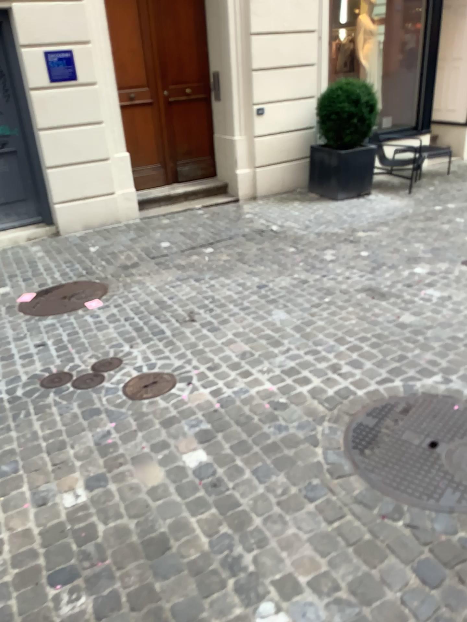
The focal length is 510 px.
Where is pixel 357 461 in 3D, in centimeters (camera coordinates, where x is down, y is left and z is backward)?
(63, -50, -204)

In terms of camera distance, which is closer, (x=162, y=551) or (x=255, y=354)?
(x=162, y=551)

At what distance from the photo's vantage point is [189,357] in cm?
300

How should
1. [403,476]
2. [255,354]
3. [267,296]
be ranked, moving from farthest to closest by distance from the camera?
[267,296] → [255,354] → [403,476]

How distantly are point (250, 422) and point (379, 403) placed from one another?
610 mm

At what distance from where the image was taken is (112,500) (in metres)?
1.99

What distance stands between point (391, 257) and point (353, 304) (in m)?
1.02

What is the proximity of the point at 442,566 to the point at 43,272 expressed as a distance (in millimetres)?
4156

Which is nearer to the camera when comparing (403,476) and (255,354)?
(403,476)

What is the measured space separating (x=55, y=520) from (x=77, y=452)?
397mm

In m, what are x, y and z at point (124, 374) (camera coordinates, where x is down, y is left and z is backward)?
(0.40, 0.62, -2.91)

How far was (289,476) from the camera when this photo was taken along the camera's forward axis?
201 cm

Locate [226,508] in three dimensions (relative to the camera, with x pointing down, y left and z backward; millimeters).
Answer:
(760, 23, -1893)

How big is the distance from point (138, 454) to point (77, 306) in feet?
6.61

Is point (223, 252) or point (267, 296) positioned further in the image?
point (223, 252)

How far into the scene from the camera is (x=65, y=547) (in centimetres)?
181

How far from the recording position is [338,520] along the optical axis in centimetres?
178

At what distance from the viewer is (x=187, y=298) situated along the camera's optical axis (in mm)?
3834

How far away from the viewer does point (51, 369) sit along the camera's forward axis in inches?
120

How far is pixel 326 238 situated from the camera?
4879 millimetres

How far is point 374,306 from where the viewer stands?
337 centimetres

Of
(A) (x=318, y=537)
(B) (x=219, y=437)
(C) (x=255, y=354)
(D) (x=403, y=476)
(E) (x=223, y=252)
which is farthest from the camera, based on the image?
(E) (x=223, y=252)

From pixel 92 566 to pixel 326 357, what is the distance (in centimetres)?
159
